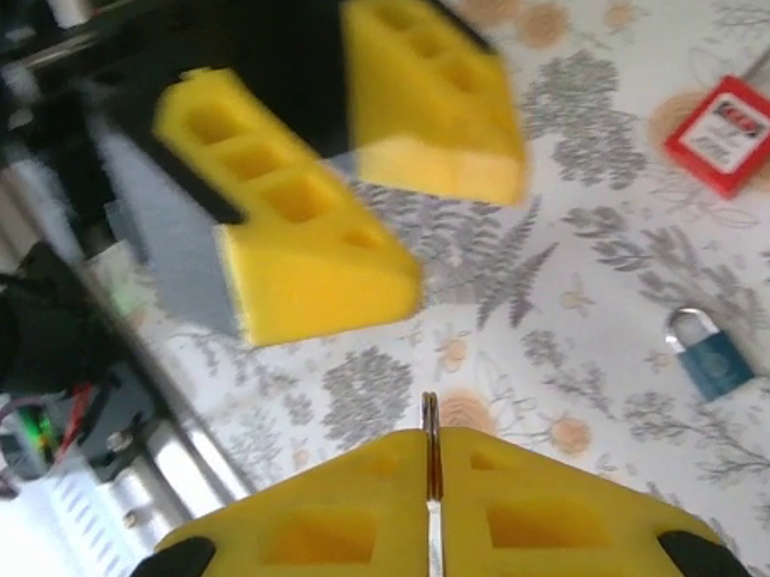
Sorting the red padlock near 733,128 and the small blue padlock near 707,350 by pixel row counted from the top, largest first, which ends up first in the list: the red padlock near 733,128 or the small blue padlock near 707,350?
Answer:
the small blue padlock
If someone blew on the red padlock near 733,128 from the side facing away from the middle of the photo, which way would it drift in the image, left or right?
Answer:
left
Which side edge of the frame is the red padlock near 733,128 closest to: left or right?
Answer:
right
